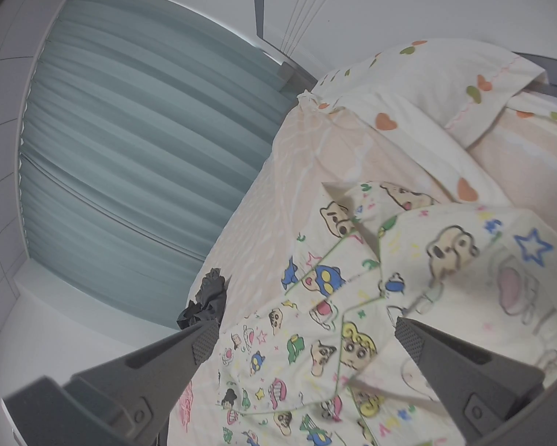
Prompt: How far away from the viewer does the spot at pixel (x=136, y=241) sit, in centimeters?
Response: 159.6

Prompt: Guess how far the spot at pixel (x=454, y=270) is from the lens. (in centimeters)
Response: 9.6

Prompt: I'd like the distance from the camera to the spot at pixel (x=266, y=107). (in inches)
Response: 50.5

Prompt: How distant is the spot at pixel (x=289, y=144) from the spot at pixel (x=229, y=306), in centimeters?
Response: 51.2

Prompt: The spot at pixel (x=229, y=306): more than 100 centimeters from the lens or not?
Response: no

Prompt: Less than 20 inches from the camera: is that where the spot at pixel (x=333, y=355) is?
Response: yes

